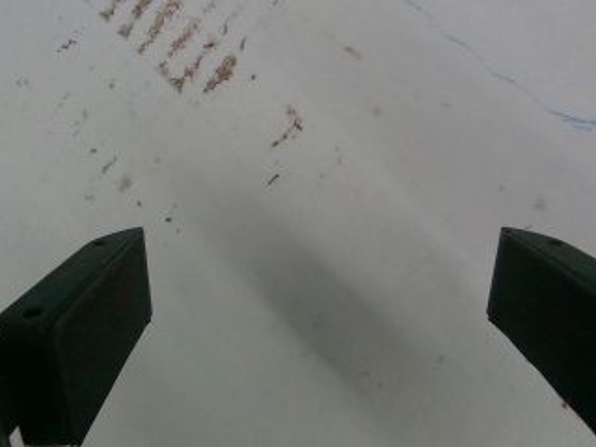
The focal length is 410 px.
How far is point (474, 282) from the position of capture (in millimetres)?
129

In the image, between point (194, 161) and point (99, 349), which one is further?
point (194, 161)

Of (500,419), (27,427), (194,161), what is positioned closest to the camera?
(27,427)

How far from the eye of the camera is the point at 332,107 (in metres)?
0.14

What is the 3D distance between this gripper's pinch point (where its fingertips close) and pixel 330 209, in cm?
2.8

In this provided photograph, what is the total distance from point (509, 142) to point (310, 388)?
102 millimetres

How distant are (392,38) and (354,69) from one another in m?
0.02

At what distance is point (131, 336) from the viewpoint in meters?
0.09

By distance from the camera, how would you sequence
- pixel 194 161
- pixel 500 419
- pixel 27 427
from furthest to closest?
1. pixel 194 161
2. pixel 500 419
3. pixel 27 427

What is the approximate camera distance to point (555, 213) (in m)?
0.13

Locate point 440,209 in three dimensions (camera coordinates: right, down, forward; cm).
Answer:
(4.6, -0.5, 13.2)

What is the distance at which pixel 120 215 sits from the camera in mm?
148

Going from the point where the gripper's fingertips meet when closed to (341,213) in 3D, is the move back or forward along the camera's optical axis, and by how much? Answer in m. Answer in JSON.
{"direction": "forward", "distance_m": 0.024}

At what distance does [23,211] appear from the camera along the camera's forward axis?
0.509 feet

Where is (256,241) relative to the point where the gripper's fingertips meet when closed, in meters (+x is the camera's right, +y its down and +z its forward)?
(-0.019, 0.000, 0.028)

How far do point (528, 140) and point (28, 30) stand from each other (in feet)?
0.63

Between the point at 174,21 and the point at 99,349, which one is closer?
the point at 99,349

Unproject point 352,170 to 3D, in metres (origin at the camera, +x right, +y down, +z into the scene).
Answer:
(0.018, -0.018, 0.137)

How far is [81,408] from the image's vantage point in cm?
6.6

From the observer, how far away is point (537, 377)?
0.12 metres

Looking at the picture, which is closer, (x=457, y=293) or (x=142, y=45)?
(x=457, y=293)

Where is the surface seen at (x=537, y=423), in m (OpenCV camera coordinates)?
(0.071, 0.060, 0.123)

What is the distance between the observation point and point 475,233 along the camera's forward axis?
5.12 inches

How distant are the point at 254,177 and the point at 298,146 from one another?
1.9 centimetres

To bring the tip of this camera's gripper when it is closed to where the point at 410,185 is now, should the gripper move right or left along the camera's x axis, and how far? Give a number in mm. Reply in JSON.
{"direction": "right", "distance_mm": 32}

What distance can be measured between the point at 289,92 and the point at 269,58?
15mm

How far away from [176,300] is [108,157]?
2.38 inches
